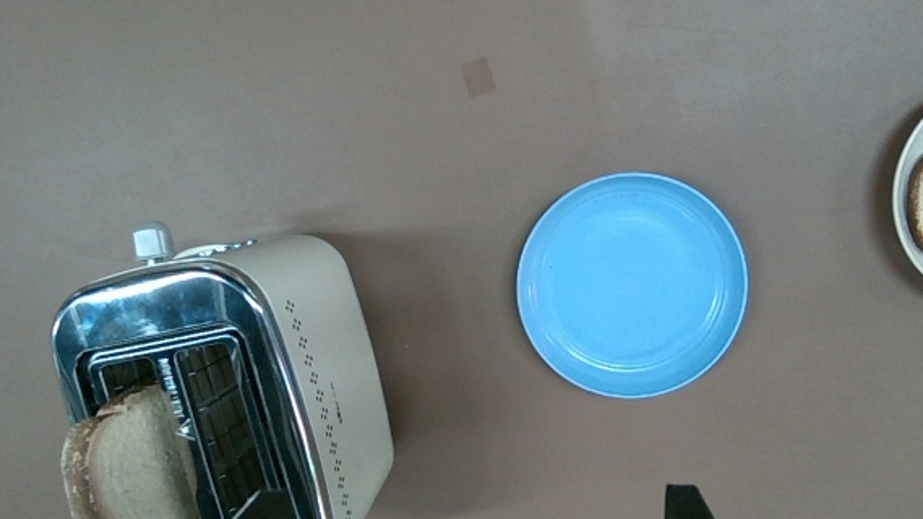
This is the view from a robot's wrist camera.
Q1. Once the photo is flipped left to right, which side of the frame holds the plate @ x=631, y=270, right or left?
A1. left

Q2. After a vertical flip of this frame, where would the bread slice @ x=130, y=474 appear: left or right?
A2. left

